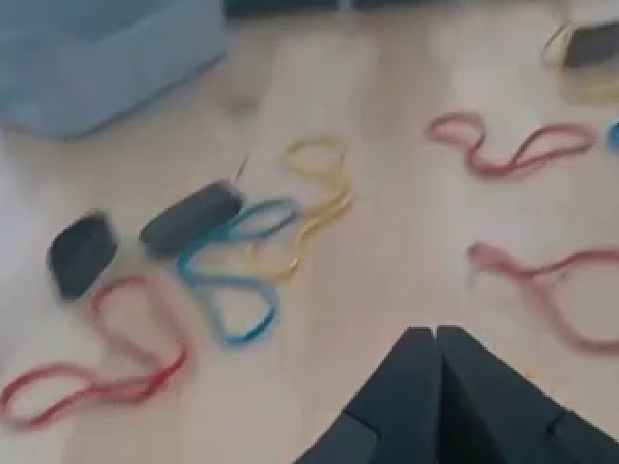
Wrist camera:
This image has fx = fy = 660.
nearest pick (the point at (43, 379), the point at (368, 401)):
the point at (368, 401)
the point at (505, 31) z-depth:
53.8 cm
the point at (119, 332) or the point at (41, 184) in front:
the point at (119, 332)
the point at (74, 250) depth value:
34.9 cm
